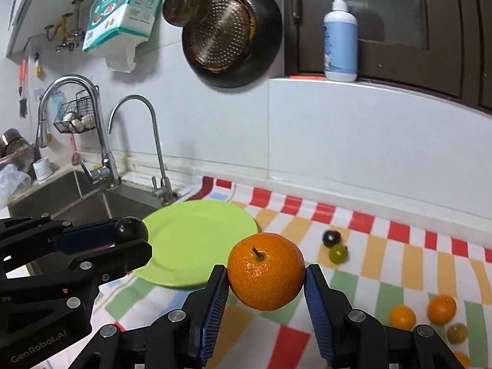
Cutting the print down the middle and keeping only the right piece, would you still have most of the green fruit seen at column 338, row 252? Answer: yes
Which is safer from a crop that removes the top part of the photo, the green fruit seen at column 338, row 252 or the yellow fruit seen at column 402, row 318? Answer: the yellow fruit
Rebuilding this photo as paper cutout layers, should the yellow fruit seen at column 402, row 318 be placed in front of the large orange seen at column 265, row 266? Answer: no
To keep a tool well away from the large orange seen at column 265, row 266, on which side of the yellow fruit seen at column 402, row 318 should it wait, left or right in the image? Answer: right
